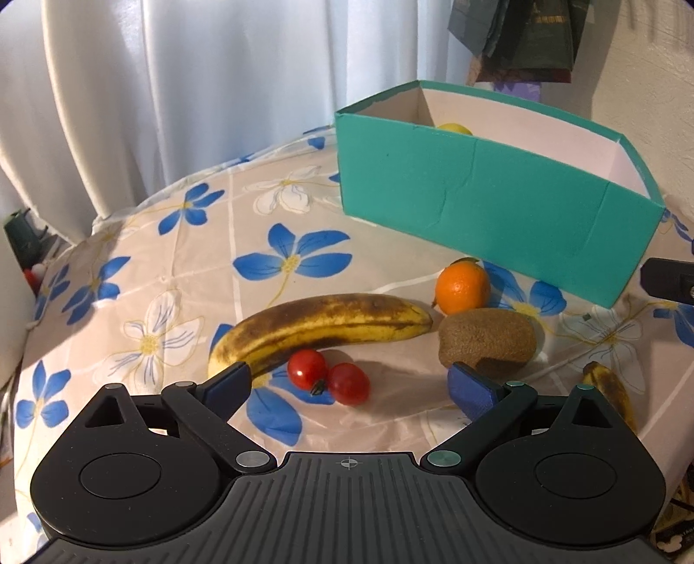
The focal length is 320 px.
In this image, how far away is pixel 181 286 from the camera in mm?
282

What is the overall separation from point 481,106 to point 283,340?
1.245 feet

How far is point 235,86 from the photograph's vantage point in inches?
17.04

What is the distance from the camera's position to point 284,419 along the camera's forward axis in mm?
192

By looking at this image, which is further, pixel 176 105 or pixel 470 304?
pixel 176 105

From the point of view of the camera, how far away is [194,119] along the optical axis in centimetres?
42.8

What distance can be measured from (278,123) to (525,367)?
0.535 m

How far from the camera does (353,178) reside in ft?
0.975

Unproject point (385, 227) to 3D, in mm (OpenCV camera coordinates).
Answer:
(37, -57, 314)

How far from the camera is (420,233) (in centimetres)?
29.6

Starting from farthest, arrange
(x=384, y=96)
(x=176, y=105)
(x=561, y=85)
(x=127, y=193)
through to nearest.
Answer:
(x=561, y=85), (x=127, y=193), (x=176, y=105), (x=384, y=96)

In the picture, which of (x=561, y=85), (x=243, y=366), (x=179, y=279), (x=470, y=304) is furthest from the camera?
(x=561, y=85)

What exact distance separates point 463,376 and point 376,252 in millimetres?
184

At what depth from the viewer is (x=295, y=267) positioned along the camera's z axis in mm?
289

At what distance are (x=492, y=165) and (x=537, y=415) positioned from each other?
0.631ft

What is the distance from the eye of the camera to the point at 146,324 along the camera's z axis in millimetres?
254

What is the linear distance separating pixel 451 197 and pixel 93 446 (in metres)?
0.272

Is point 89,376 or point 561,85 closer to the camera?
point 89,376

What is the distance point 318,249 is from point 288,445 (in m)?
0.180

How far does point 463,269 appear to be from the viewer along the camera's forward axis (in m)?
0.216

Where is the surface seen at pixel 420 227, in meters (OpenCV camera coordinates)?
(0.068, -0.054, 0.292)

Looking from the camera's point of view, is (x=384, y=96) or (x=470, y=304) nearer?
(x=470, y=304)

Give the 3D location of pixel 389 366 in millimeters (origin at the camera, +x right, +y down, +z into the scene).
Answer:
(29, 54, 213)
